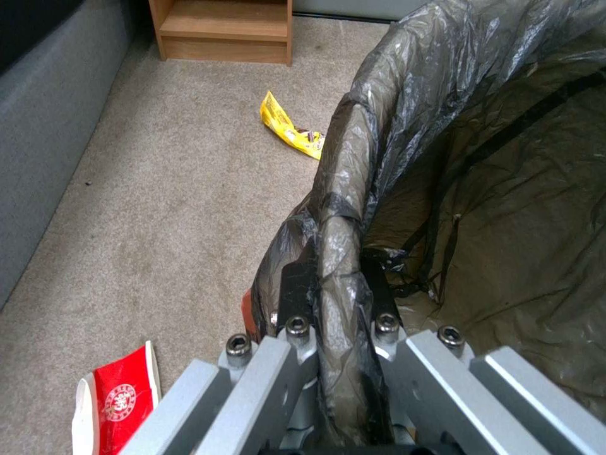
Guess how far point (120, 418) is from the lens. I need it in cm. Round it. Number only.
37

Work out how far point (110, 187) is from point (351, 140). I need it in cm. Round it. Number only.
60

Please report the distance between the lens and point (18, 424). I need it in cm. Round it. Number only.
38

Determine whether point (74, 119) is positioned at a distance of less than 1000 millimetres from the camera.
yes

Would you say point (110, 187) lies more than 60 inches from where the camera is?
no

